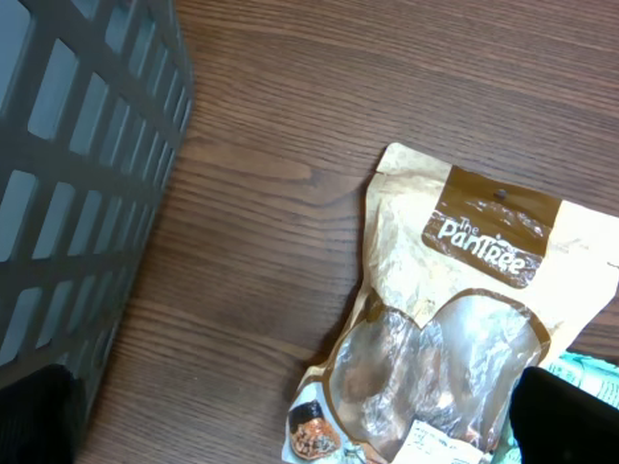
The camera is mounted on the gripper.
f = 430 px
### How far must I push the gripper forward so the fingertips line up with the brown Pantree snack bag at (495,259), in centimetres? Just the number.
15.9

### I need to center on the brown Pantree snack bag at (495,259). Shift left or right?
right

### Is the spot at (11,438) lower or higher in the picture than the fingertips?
lower

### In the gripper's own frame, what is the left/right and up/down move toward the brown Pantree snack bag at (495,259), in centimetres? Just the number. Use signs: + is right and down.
[13.0, 5.4]

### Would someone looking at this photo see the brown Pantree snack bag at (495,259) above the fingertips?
yes

